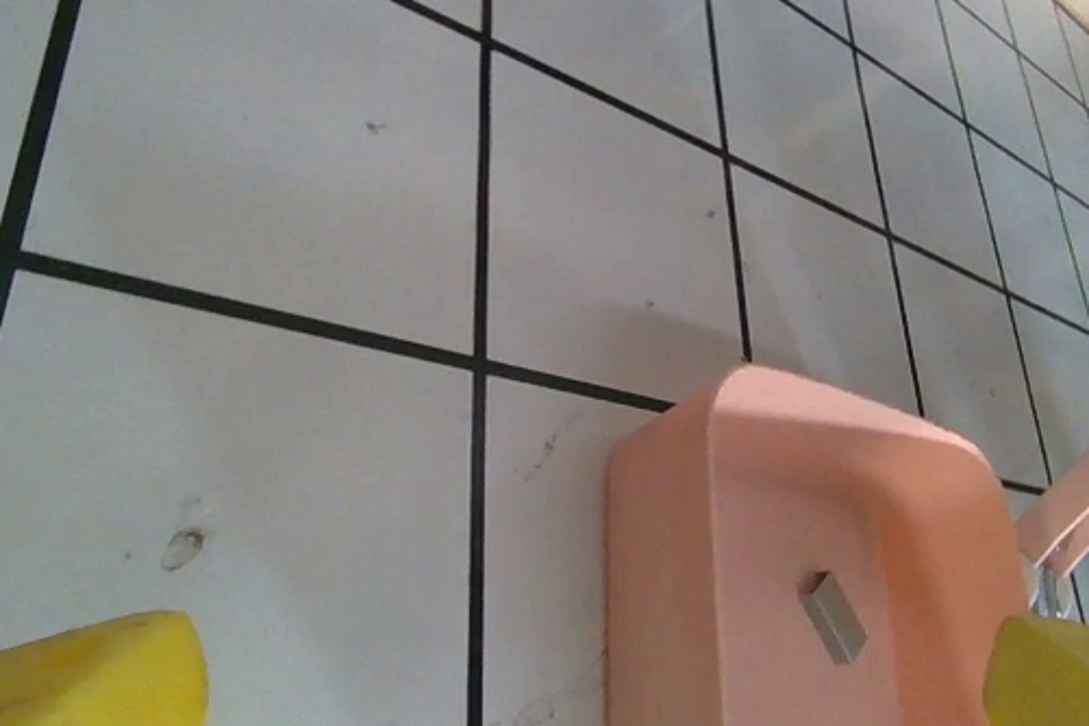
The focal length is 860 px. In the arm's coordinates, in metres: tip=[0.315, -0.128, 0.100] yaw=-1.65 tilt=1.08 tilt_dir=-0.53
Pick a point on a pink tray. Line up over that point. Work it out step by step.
Pink tray: at (777, 479)
Going straight down, the gripper lands at: (279, 696)
Error right in the image ≈ 0.142 m
Error up in the image ≈ 0.067 m
Image right, in the arm's axes = (cos(yaw), sin(yaw)) = (cos(-1.65), sin(-1.65)) = (-0.079, -0.997)
Image up, in the arm's axes = (-sin(yaw), cos(yaw)) = (0.997, -0.079)
Move = error right × image right + error up × image up = 0.142 × (-0.079, -0.997) + 0.067 × (0.997, -0.079) = (0.056, -0.147) m
Goal = tip + move = (0.315, -0.128) + (0.056, -0.147) = (0.371, -0.275) m
Length of the move = √(0.056² + (-0.147)²) = 0.157 m
Lined up to begin with (within 0.02 m)? 0.157 ≥ 0.02, so no
